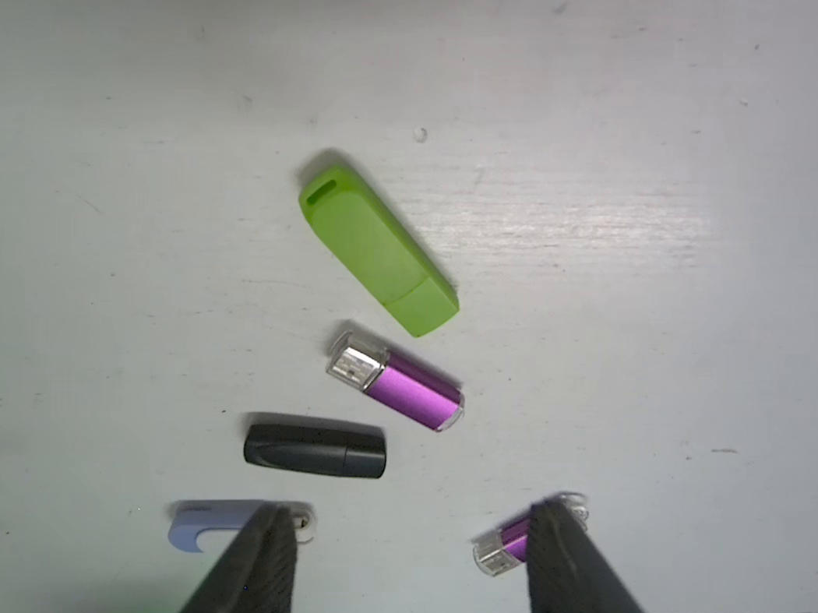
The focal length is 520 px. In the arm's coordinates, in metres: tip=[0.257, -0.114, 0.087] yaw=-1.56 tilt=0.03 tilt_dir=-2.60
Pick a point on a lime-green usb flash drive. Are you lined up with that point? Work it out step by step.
Lime-green usb flash drive: at (348, 215)
Where the gripper would land: (413, 290)
Offset right in the picture ≈ -0.018 m
Offset up in the picture ≈ 0.024 m
Picture right, in the arm's axes = (cos(yaw), sin(yaw)) = (cos(-1.56), sin(-1.56)) = (0.011, -1.000)
Picture up, in the arm's axes = (-sin(yaw), cos(yaw)) = (1.000, 0.011)
Move = offset right × picture right + offset up × picture up = -0.018 × (0.011, -1.000) + 0.024 × (1.000, 0.011) = (0.024, 0.018) m
Target = tip + move = (0.257, -0.114) + (0.024, 0.018) = (0.281, -0.096) m
Distance to move = √(0.024² + 0.018²) = 0.030 m
Lined up (within 0.02 m)? 0.030 ≥ 0.02, so no
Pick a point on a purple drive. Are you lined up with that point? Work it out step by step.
Purple drive: at (369, 368)
Where the gripper would land: (413, 290)
Offset right in the picture ≈ -0.015 m
Offset up in the picture ≈ -0.031 m
Picture right, in the arm's axes = (cos(yaw), sin(yaw)) = (cos(-1.56), sin(-1.56)) = (0.011, -1.000)
Picture up, in the arm's axes = (-sin(yaw), cos(yaw)) = (1.000, 0.011)
Move = offset right × picture right + offset up × picture up = -0.015 × (0.011, -1.000) + (-0.031) × (1.000, 0.011) = (-0.031, 0.015) m
Target = tip + move = (0.257, -0.114) + (-0.031, 0.015) = (0.226, -0.099) m
Distance to move = √((-0.031)² + 0.015²) = 0.034 m
Lined up (within 0.02 m)? 0.034 ≥ 0.02, so no
